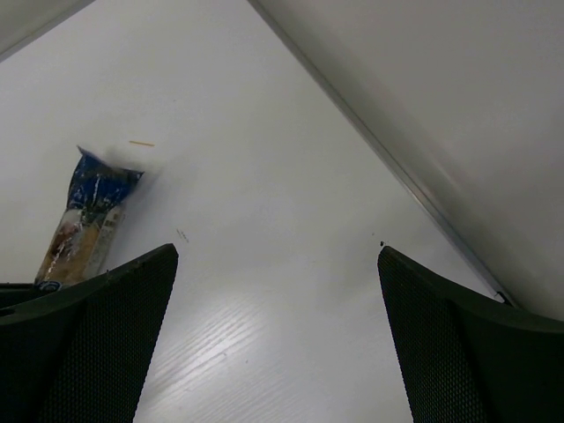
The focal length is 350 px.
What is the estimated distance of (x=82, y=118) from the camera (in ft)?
1.459

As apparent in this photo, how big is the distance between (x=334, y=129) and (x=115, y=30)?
0.338 meters

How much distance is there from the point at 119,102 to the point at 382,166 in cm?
34.1

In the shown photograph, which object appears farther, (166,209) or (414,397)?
(166,209)

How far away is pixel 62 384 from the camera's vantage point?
0.076 meters

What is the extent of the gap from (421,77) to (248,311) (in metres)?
0.329

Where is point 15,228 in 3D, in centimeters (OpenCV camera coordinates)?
(-33.6, 2.4, 41.9)

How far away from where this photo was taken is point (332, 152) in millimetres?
396

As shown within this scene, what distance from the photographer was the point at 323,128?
404 millimetres

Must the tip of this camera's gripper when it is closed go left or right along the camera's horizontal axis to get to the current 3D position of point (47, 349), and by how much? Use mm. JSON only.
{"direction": "left", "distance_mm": 45}

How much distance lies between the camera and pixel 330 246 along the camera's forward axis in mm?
372

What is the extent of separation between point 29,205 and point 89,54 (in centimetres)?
21.7

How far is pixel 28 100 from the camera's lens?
1.512ft

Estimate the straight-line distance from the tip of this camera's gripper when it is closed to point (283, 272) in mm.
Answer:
227

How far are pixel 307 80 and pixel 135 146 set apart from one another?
228 mm

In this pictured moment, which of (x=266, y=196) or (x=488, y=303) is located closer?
(x=488, y=303)

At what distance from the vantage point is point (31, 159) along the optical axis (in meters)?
0.439

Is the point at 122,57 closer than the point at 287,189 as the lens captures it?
No

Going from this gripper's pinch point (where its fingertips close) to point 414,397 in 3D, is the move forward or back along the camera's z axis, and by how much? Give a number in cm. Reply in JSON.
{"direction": "back", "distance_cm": 4.2}

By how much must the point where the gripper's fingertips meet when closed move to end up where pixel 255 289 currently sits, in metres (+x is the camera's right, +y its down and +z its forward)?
(-0.031, 0.067, 0.221)

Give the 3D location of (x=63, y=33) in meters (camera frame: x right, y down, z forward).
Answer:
(-0.319, -0.246, 0.480)

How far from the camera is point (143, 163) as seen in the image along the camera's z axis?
419 millimetres

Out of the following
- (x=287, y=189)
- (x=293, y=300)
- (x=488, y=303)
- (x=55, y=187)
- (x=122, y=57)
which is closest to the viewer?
(x=488, y=303)

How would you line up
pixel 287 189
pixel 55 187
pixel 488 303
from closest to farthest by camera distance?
pixel 488 303
pixel 287 189
pixel 55 187

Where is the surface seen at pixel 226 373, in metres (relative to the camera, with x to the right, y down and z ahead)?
(-0.066, 0.169, 0.354)

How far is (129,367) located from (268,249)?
10.73 inches

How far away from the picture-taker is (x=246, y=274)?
375 millimetres
